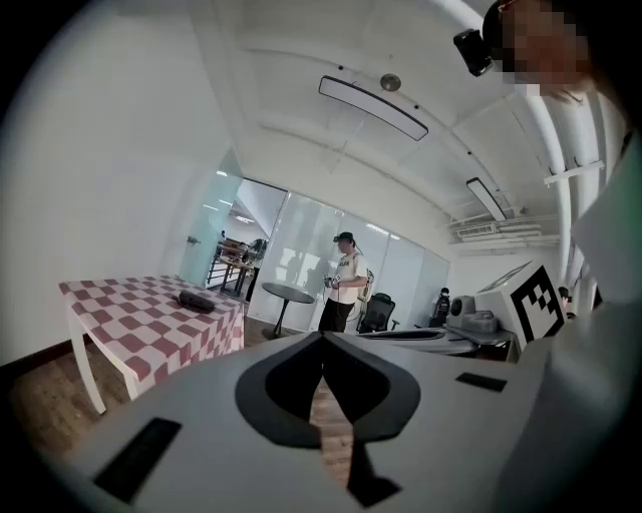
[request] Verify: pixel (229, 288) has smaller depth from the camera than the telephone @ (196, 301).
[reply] no
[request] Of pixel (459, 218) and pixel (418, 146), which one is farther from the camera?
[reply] pixel (459, 218)
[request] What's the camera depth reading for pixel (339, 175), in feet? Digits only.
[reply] 9.0
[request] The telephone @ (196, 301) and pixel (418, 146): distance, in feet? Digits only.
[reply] 10.8
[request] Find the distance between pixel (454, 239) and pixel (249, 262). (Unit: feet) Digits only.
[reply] 17.5
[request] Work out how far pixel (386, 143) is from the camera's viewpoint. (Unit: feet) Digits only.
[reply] 6.9
